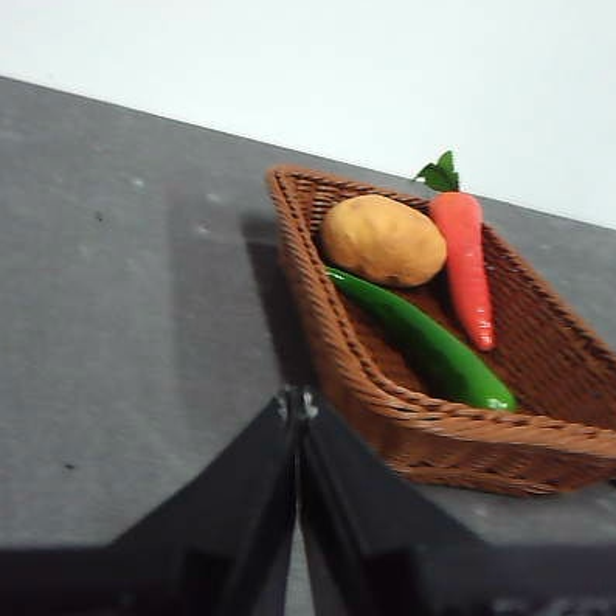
In the camera's view, which way, right or left, should the green pepper at pixel x=422, y=340 be pushed to move it toward the gripper?
left
On which side of the green pepper at pixel x=422, y=340, left or right as the camera sees it, should a brace go so it doesn't tip when the gripper pushes it sideways?
right
